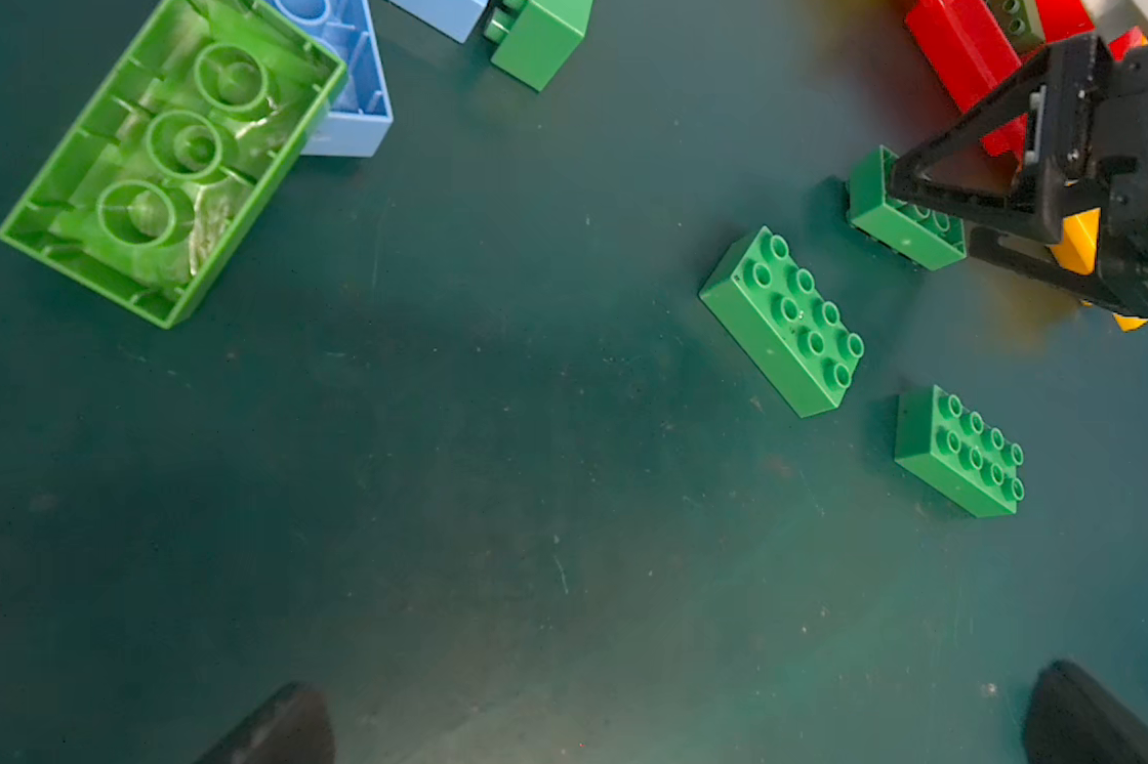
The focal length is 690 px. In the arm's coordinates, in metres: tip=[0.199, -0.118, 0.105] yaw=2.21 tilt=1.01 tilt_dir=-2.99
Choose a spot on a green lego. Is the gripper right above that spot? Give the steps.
Green lego: at (160, 178)
Going straight down, the gripper lands at: (417, 667)
Offset right in the image ≈ -0.072 m
Offset up in the image ≈ 0.089 m
Image right, in the arm's axes = (cos(yaw), sin(yaw)) = (cos(2.21), sin(2.21)) = (-0.597, 0.803)
Image up, in the arm's axes = (-sin(yaw), cos(yaw)) = (-0.803, -0.597)
Move = offset right × image right + offset up × image up = -0.072 × (-0.597, 0.803) + 0.089 × (-0.803, -0.597) = (-0.028, -0.111) m
Target = tip + move = (0.199, -0.118) + (-0.028, -0.111) = (0.171, -0.229) m
Distance to move = √((-0.028)² + (-0.111)²) = 0.114 m
Lined up (within 0.02 m)? 0.114 ≥ 0.02, so no
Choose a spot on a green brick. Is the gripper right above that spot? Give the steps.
Green brick: at (535, 25)
Going straight down, the gripper lands at: (417, 667)
Offset right in the image ≈ 0.006 m
Offset up in the image ≈ 0.167 m
Image right, in the arm's axes = (cos(yaw), sin(yaw)) = (cos(2.21), sin(2.21)) = (-0.597, 0.803)
Image up, in the arm's axes = (-sin(yaw), cos(yaw)) = (-0.803, -0.597)
Move = offset right × image right + offset up × image up = 0.006 × (-0.597, 0.803) + 0.167 × (-0.803, -0.597) = (-0.138, -0.095) m
Target = tip + move = (0.199, -0.118) + (-0.138, -0.095) = (0.061, -0.213) m
Distance to move = √((-0.138)² + (-0.095)²) = 0.168 m
Lined up (within 0.02 m)? 0.168 ≥ 0.02, so no
